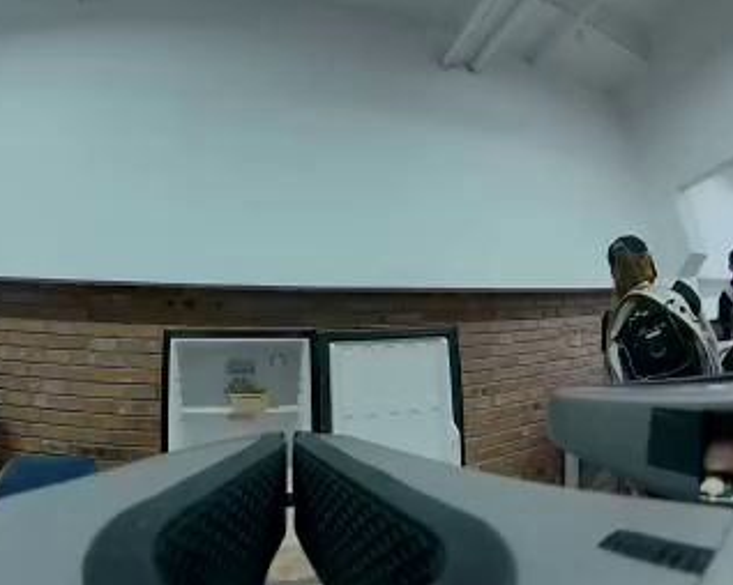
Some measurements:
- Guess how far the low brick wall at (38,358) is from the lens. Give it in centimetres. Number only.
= 99.2
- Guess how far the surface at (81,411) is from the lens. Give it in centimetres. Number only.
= 103.8
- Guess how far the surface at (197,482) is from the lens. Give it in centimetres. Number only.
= 7.2
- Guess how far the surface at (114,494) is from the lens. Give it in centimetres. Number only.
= 5.9
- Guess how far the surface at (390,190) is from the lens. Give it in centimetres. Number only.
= 156.5
